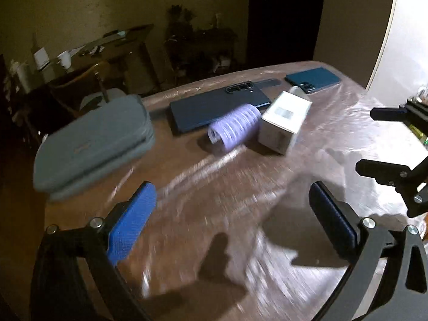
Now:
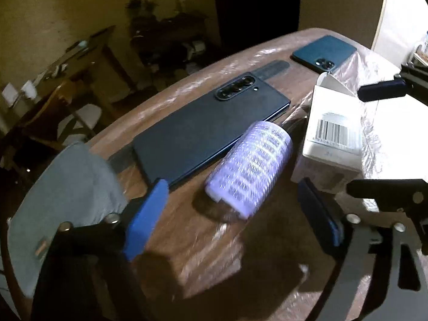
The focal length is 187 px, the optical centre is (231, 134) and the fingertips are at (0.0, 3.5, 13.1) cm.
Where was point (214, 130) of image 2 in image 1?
[220, 107]
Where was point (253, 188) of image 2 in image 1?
[233, 131]
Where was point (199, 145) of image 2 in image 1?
[209, 112]
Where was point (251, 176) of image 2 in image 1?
[232, 125]
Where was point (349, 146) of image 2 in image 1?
[292, 121]
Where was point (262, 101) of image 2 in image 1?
[253, 98]
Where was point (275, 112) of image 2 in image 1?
[260, 105]
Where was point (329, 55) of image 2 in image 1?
[315, 81]
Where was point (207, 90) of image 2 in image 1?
[222, 86]
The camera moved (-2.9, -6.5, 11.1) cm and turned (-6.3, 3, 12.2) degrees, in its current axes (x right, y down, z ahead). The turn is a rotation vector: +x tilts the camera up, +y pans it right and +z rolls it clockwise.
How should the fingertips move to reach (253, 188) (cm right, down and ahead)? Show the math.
Match in image 1: (233, 131)
Lens distortion: small
Without the rotation = (233, 131) rotated by (6.3, -3, -12.2) degrees = (220, 111)
Parallax in y = 111 - 188 = -77 px
Pixels from centre = 111 - 134 = -23 px
Depth = (focal length * move down - pixels from centre * move ahead) / parallax = (187 * (-6.5) - (-23) * 11.1) / (-77) = (-1215.5 - (-255.3)) / (-77) = -960.2 / (-77) = 12.5 cm
Right of the camera = (x - centre x) * depth / focal length = (253 - 231) * 12.5 / 187 = 1.5 cm
Down from the camera = (y - centre y) * depth / focal length = (188 - 134) * 12.5 / 187 = 3.6 cm
Offset = (right, down, depth) - fingertips = (1.5, 3.6, 12.5) - (0.0, 3.5, 13.1) = (1.5, 0.1, -0.6) cm
Is that point where the fingertips would close? yes
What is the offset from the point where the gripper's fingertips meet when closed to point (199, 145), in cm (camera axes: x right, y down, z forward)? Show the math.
Match in image 1: (209, 112)
Lens distortion: small
Without the rotation = (209, 112) rotated by (6.3, -3, -12.2) degrees = (192, 97)
Parallax in y = 97 - 145 = -48 px
Pixels from centre = 97 - 134 = -37 px
Depth = (focal length * move down - pixels from centre * move ahead) / parallax = (187 * (-6.5) - (-37) * 11.1) / (-48) = (-1215.5 - (-410.7)) / (-48) = -804.8 / (-48) = 16.8 cm
Right of the camera = (x - centre x) * depth / focal length = (199 - 231) * 16.8 / 187 = -2.9 cm
Down from the camera = (y - centre y) * depth / focal length = (145 - 134) * 16.8 / 187 = 1.0 cm
Offset = (right, down, depth) - fingertips = (-2.9, 1.0, 16.8) - (0.0, 3.5, 13.1) = (-2.9, -2.5, 3.7) cm
Is that point where the fingertips would close? no
